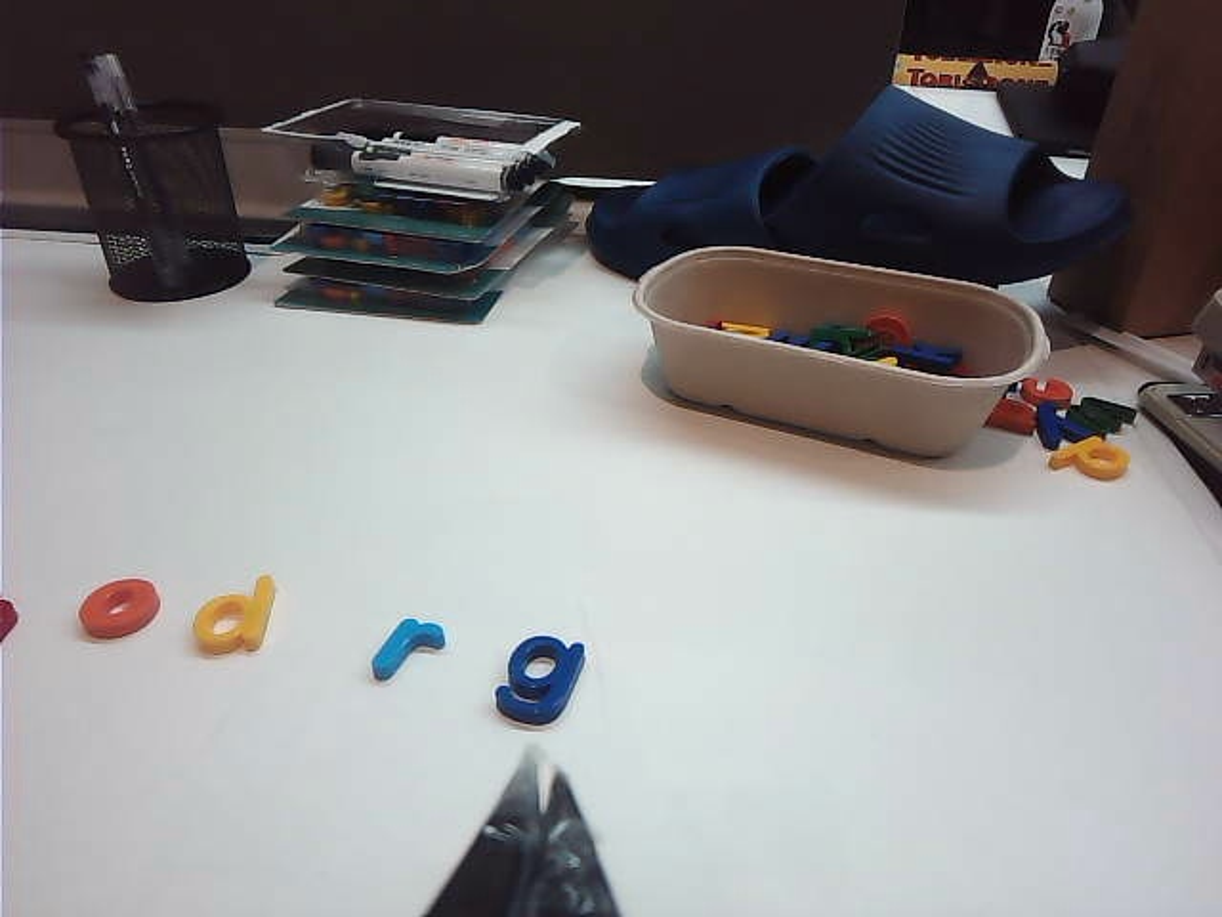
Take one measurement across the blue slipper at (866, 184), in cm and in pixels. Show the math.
True size: about 26.5 cm
Edges: (664, 180), (1122, 190)
Size in pixels = sqrt((1122 - 664)^2 + (190 - 180)^2) = 458 px
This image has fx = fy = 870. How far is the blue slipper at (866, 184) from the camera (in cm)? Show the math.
Distance from the camera = focal length * true size / size in pixels = 870 * 26.5 / 458 = 50.3 cm
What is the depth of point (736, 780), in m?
0.255
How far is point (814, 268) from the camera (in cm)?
47.0
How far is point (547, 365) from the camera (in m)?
0.470
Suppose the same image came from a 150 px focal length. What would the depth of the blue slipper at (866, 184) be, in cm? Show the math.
Distance from the camera = focal length * true size / size in pixels = 150 * 26.5 / 458 = 8.7 cm
